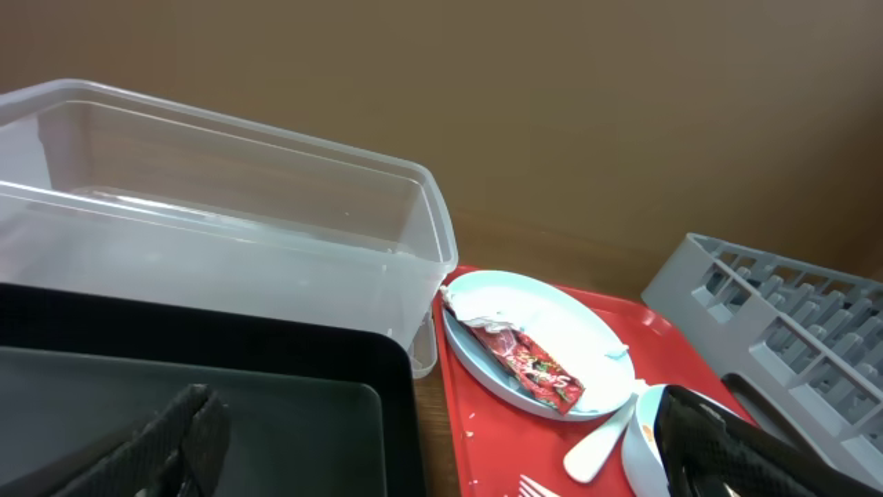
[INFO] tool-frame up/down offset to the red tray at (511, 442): 189 mm down
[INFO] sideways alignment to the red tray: 49 mm right
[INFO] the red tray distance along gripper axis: 153 mm
